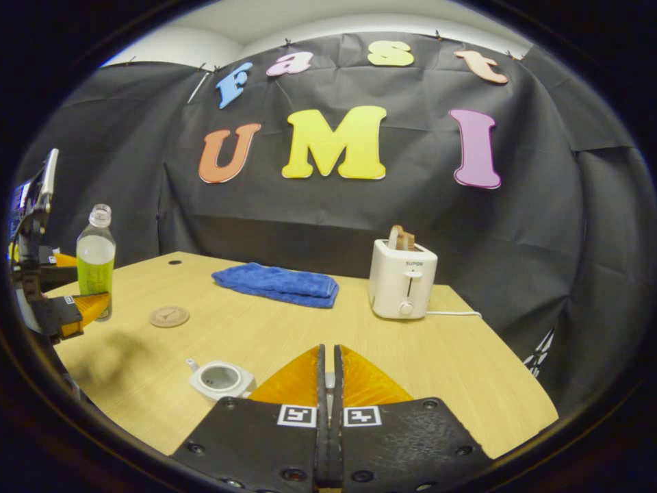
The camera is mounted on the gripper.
lens-to-folded blue towel near (x=278, y=285) distance (centimeters): 57.2
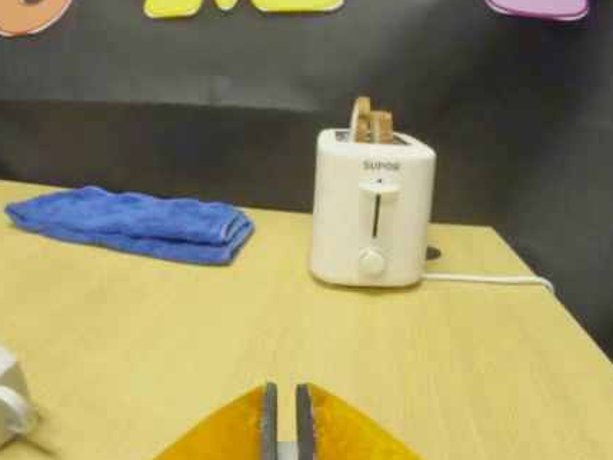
lens-to-table near (x=517, y=409) distance (centimeters): 27.6
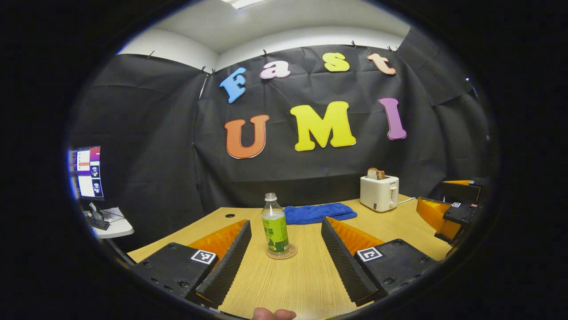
lens-to-white toaster near (x=378, y=192) distance (centimeters): 47.5
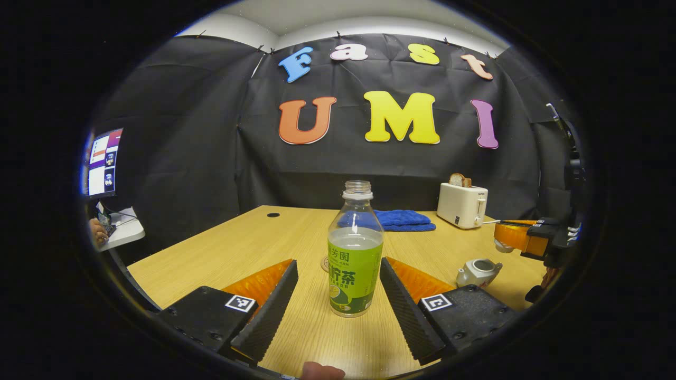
lens-to-pixel (x=269, y=203) distance (centimeters): 80.1
